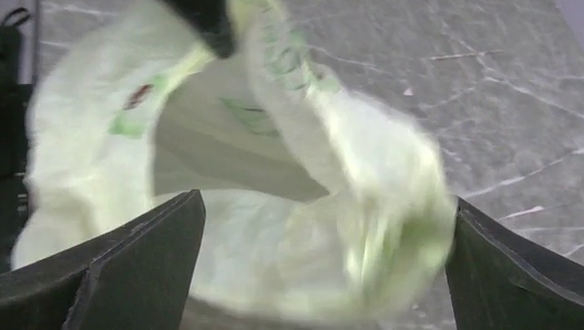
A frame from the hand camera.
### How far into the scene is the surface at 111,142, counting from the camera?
11.2 inches

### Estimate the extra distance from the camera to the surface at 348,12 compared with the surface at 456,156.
3.4 inches

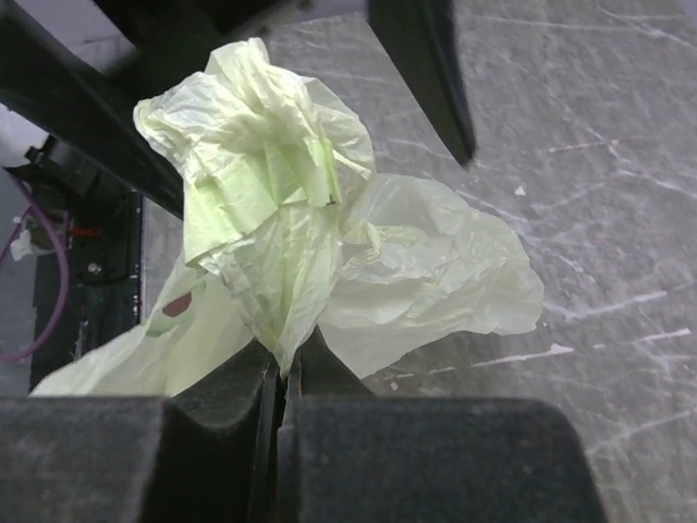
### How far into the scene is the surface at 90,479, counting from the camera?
1.1 inches

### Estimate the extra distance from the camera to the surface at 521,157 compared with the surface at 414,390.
3.7 inches

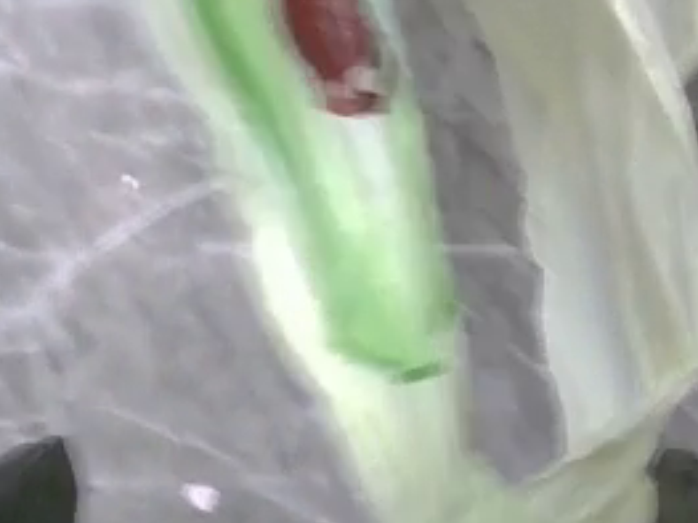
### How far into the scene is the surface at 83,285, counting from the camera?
15.1 inches

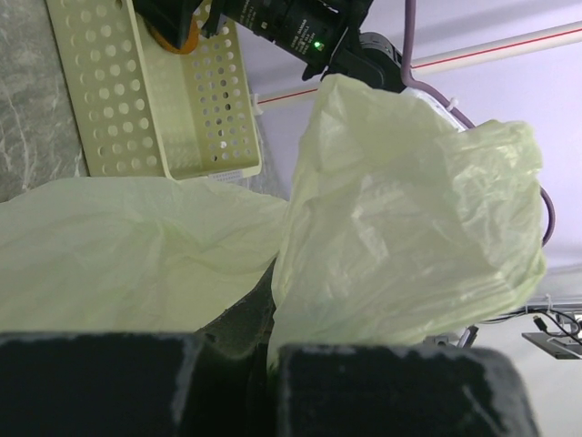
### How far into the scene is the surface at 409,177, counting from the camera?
3.2 inches

